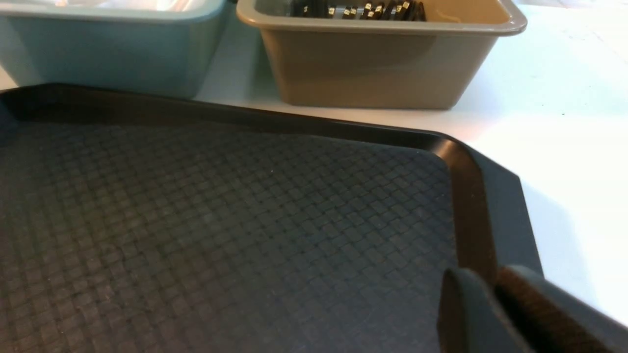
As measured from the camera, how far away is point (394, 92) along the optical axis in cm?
39.9

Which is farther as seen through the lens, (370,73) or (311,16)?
(311,16)

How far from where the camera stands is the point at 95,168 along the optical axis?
0.33m

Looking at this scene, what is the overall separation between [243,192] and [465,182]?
16.3 centimetres

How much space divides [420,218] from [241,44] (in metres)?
0.31

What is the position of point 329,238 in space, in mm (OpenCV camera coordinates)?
(4, 35, 289)

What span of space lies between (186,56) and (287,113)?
0.321ft

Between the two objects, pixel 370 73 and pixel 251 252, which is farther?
pixel 370 73

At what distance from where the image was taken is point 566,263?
29.2 centimetres

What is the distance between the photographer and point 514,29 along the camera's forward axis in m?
0.34

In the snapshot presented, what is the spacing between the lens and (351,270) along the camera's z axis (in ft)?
0.89

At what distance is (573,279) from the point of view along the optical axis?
28.3 centimetres

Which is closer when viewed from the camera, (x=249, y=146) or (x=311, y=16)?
(x=249, y=146)

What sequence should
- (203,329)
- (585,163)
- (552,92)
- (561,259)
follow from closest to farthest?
(203,329)
(561,259)
(585,163)
(552,92)

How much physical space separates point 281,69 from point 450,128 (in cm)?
15.9

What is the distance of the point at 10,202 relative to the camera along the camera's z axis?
29.7 cm

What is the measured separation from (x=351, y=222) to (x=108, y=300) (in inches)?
6.01

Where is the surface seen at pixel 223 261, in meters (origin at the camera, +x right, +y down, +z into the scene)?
(-0.061, 0.047, 0.271)

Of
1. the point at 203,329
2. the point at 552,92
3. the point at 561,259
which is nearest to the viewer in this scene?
the point at 203,329

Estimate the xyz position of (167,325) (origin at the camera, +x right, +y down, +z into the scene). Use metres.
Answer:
(-0.083, 0.075, 0.237)

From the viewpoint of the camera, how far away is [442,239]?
11.67 inches

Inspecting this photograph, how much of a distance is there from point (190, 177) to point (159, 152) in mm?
40

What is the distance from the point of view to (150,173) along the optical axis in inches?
12.84
